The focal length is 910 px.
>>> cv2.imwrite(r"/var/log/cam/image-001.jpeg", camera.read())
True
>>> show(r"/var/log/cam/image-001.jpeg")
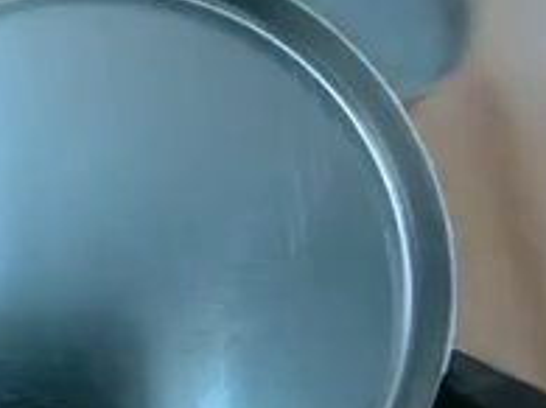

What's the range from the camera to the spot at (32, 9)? around 9 centimeters
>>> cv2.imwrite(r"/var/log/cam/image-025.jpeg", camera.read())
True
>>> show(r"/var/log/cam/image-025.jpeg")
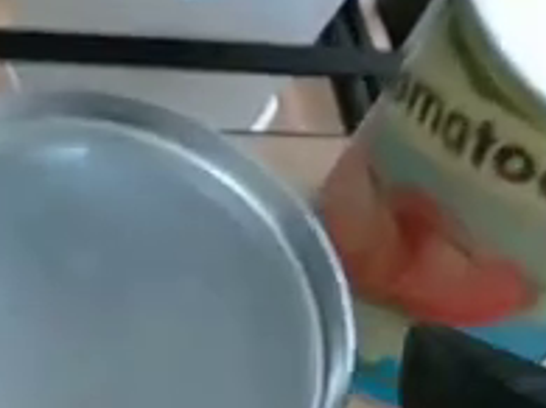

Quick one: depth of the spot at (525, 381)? around 10 centimeters
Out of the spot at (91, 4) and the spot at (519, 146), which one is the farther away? the spot at (91, 4)
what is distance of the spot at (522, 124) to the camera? around 17 centimeters
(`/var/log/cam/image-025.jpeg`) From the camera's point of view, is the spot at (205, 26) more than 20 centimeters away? yep
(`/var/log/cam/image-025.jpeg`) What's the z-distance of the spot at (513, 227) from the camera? around 18 centimeters
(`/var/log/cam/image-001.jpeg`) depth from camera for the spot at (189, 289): around 9 centimeters
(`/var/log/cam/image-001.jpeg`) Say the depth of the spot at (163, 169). around 9 centimeters
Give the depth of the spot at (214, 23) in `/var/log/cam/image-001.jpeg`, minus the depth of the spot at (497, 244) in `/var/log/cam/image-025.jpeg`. -9 centimeters
